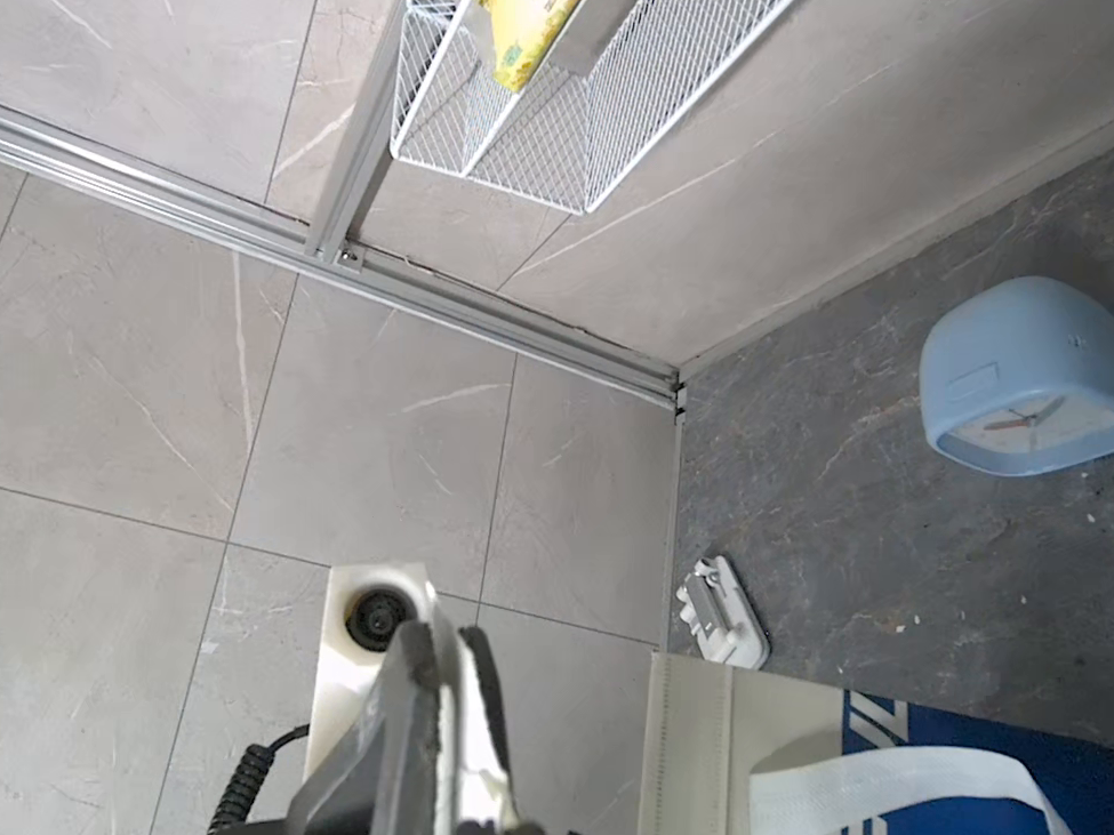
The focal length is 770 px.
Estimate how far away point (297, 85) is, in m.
0.59
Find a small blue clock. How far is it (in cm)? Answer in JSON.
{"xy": [1027, 367], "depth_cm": 39.3}
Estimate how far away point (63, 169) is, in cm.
69.9
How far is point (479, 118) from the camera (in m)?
0.43
